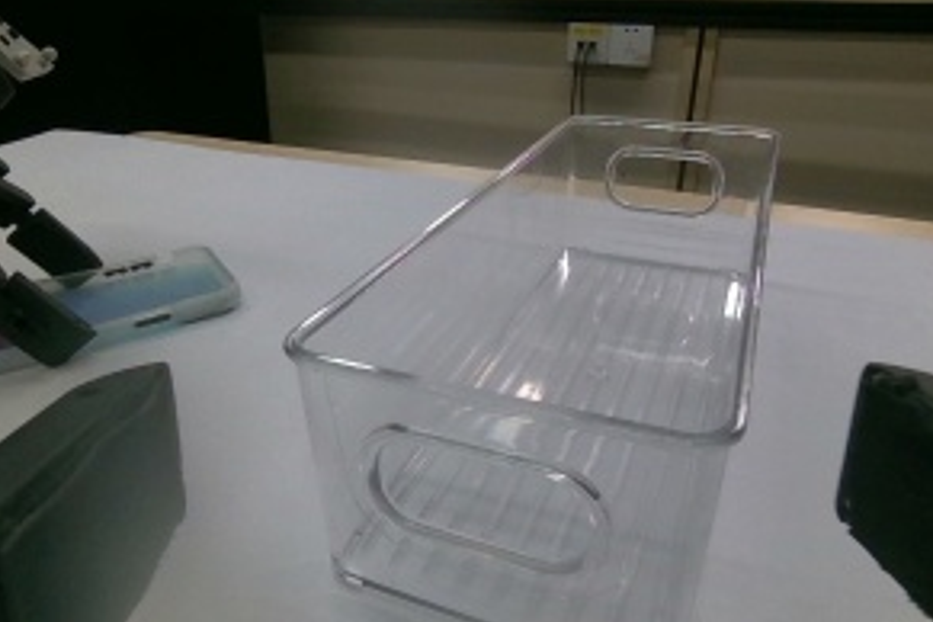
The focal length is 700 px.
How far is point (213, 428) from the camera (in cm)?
25.6
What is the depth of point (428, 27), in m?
1.554
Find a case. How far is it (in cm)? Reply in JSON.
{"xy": [524, 363], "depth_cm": 28.6}
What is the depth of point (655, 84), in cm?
144.2
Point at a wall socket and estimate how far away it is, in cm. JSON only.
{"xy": [623, 43], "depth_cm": 140.9}
